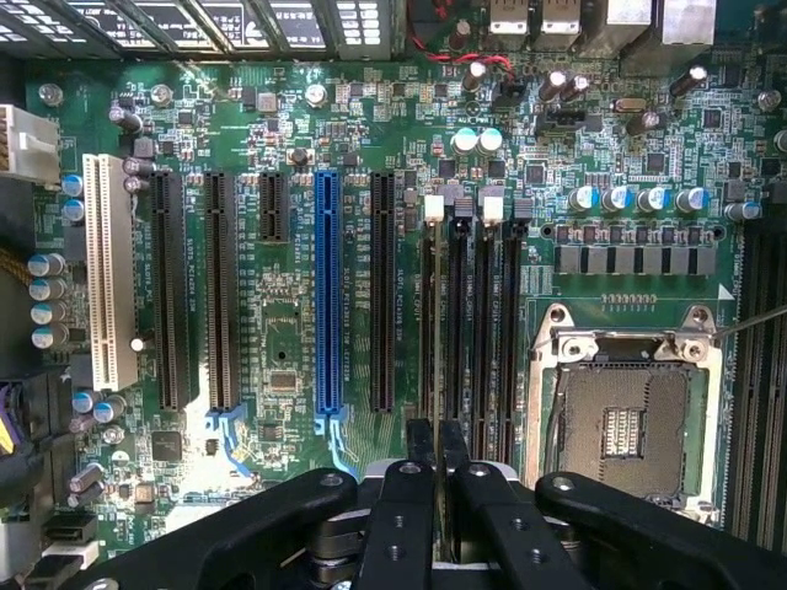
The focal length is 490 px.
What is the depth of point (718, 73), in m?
0.178
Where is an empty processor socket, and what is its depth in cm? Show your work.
Pixel: (627, 424)
Endpoints: (527, 396), (705, 408)
Apparent size = √((705 − 527)² + (408 − 396)²) = 178 px
True size ≈ 7.1 cm
Distance from the camera = focal length × true size ÷ apparent size = 490 × 7.1 ÷ 178 = 19.5 cm
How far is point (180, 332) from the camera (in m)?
0.181
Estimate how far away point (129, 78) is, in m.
0.178
